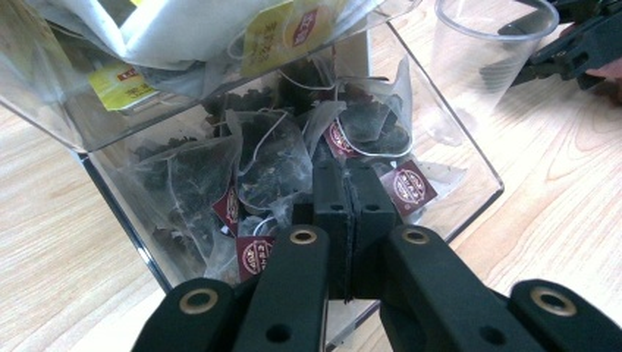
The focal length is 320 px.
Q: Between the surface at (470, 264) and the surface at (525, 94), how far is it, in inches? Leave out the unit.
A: 7.3
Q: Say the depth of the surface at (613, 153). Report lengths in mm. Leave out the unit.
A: 242
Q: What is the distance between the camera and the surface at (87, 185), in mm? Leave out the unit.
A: 239
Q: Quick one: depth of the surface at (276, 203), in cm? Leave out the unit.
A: 11.6
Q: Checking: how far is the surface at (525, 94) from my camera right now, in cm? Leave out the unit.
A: 28.7
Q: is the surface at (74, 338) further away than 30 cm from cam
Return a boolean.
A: False
